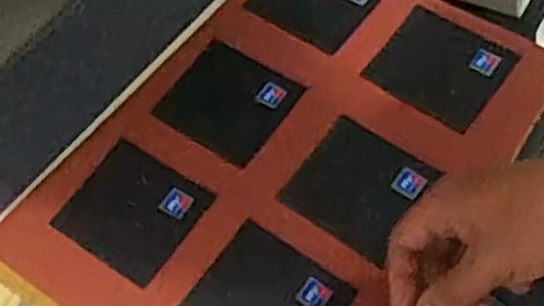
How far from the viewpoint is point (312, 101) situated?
1.982 ft

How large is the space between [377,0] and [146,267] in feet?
0.979

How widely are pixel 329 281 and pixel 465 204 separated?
15.8 cm

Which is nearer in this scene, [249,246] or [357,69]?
[249,246]

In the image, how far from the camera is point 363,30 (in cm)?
62.2

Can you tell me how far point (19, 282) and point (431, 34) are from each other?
38.1cm

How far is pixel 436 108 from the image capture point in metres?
0.596

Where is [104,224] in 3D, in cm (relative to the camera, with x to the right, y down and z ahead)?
(-13.0, 5.5, 58.0)

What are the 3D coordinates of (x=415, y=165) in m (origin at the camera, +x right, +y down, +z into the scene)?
(0.110, 0.009, 0.569)

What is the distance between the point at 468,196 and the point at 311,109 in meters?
0.216

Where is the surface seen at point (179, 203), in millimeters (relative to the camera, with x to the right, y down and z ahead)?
(-71, 39, 578)

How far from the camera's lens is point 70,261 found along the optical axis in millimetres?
565

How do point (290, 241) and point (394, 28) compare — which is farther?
point (394, 28)

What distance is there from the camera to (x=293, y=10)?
2.126 ft

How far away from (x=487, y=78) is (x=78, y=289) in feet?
1.169

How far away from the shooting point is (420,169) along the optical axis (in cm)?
56.8

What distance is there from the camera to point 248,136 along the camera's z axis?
0.608 meters

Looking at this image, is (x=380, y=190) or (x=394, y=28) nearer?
(x=380, y=190)

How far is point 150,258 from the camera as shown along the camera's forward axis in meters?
0.560

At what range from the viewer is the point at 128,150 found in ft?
1.981
